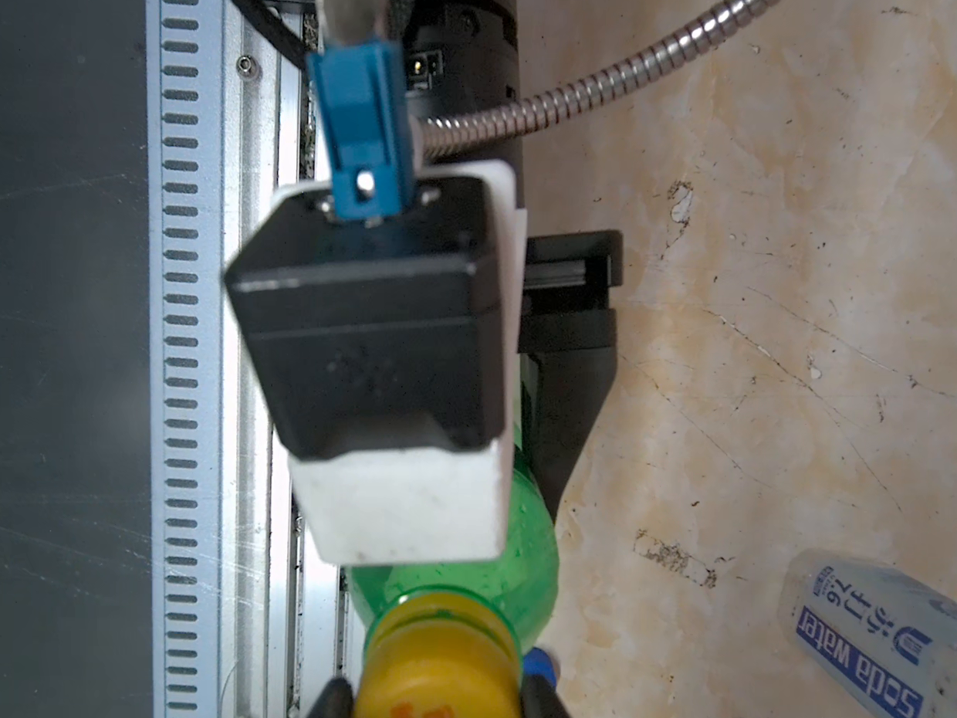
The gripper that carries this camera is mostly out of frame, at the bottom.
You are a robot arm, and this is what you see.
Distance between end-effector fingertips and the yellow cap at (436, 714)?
17 millimeters
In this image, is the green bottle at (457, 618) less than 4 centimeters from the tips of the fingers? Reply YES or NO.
YES
